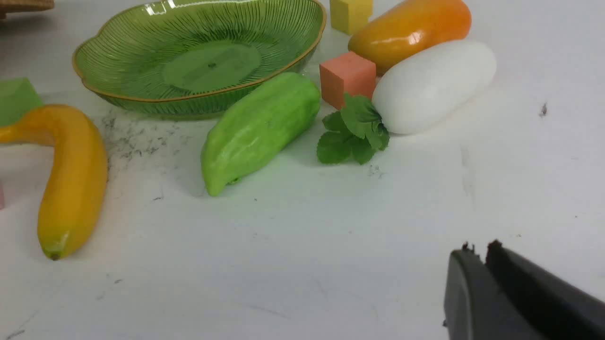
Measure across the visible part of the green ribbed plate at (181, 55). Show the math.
True span ≈ 22.8 cm
Edge pixels: (73, 59), (308, 59)
Span in pixels = 308 − 73 = 235 px
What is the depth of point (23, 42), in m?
0.567
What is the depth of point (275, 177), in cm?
32.3
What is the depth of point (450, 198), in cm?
29.0
